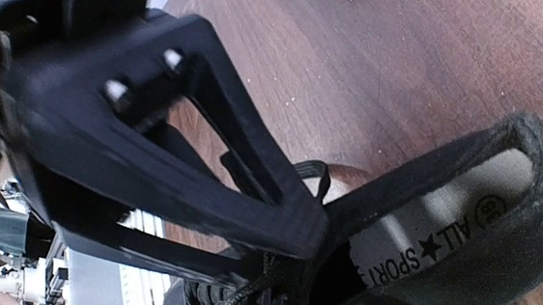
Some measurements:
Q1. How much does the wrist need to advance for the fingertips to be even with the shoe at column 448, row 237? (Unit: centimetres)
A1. 1.8 centimetres from the fingertips.

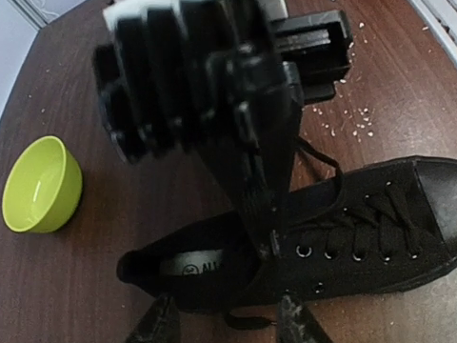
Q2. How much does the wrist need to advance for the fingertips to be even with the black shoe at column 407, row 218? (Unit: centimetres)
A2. 6.4 centimetres from the fingertips.

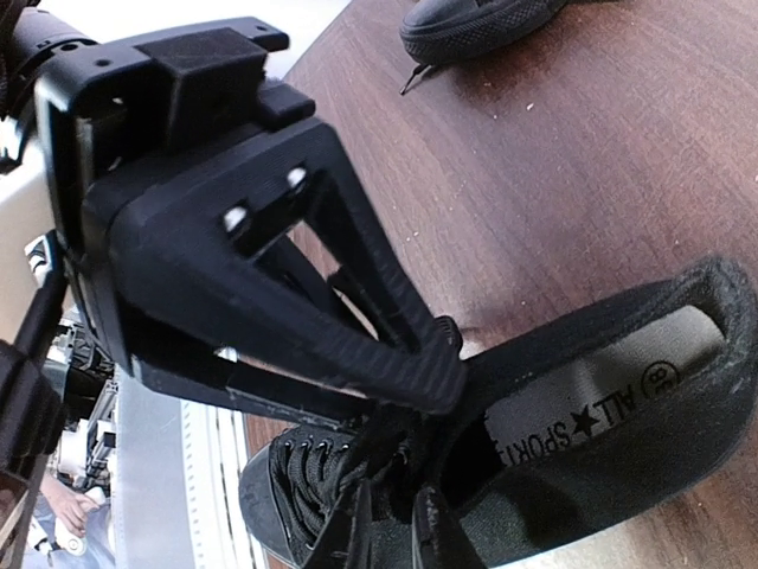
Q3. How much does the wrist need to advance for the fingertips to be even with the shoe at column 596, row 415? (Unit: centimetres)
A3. 2.2 centimetres from the fingertips.

